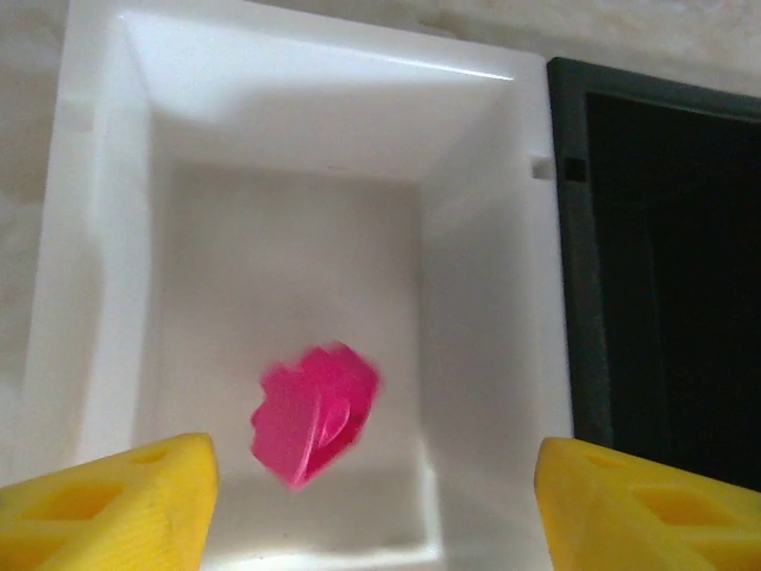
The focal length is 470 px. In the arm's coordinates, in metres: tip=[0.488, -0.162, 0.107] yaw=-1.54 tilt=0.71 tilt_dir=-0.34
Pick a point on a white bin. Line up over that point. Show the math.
White bin: pixel (278, 181)
Where the gripper would land: (335, 439)
Gap right in the image ~ -0.014 m
Gap up in the image ~ 0.093 m
Image right, in the arm's axes = (cos(yaw), sin(yaw)) = (cos(-1.54), sin(-1.54)) = (0.031, -1.000)
Image up, in the arm's axes = (-sin(yaw), cos(yaw)) = (1.000, 0.031)
Move = gap right * image right + gap up * image up = -0.014 * (0.031, -1.000) + 0.093 * (1.000, 0.031) = (0.093, 0.017) m
Goal = tip + move = (0.488, -0.162) + (0.093, 0.017) = (0.581, -0.145) m
Length of the move = sqrt(0.093**2 + 0.017**2) = 0.095 m
Lined up already (within 0.02 m)? 0.095 >= 0.02, so no
